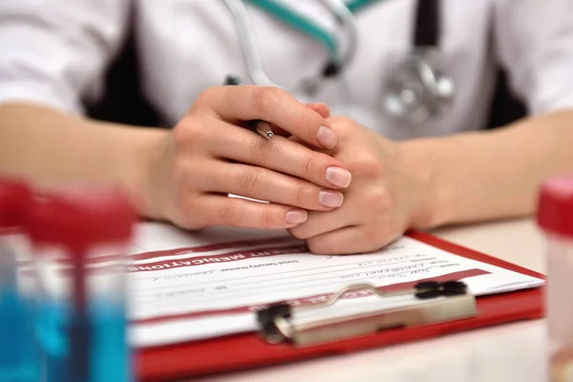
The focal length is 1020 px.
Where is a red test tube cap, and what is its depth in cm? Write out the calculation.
Location: (82, 219)
Edges: (27, 223), (135, 214)
Apparent size = sqrt((135 - 27)^2 + (223 - 214)^2) = 108 px
Real size: about 3.7 cm
Distance from the camera = focal length * real size / apparent size = 1020 * 3.7 / 108 = 34.9 cm
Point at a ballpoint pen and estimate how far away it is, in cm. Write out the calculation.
Location: (252, 123)
Edges: (227, 75), (267, 137)
Apparent size = sqrt((267 - 227)^2 + (137 - 75)^2) = 74 px
Real size: about 3.9 cm
Distance from the camera = focal length * real size / apparent size = 1020 * 3.9 / 74 = 53.8 cm
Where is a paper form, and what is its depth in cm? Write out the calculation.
Location: (265, 277)
Edges: (59, 265), (541, 281)
Apparent size = sqrt((541 - 59)^2 + (281 - 265)^2) = 482 px
Real size: about 23.3 cm
Distance from the camera = focal length * real size / apparent size = 1020 * 23.3 / 482 = 49.3 cm
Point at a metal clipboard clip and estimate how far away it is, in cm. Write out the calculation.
Location: (366, 321)
Edges: (261, 330), (475, 298)
Apparent size = sqrt((475 - 261)^2 + (330 - 298)^2) = 216 px
Real size: about 9.2 cm
Distance from the camera = focal length * real size / apparent size = 1020 * 9.2 / 216 = 43.4 cm
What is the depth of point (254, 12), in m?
0.758
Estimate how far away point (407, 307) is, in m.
0.443
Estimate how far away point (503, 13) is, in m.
0.791
